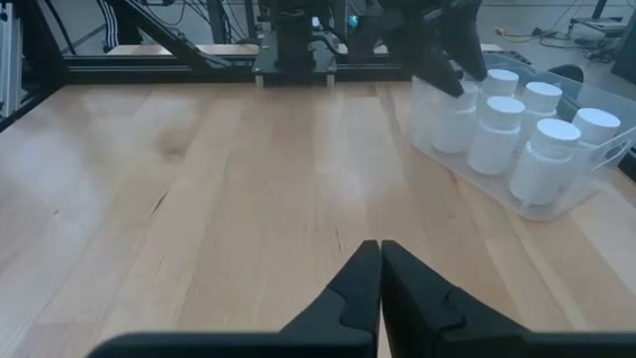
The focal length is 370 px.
More than 5 cm wide: is that true of the bottle near (x=499, y=118)?
1. Yes
2. No
2
What does the bottle near (x=499, y=118) measure lengthwise?
1. 20.2 cm
2. 7.5 cm
3. 33.0 cm
4. 12.3 cm
2
The white cap near (x=542, y=95) — how wide is it in reality?
1. 3.5 cm
2. 5.3 cm
1
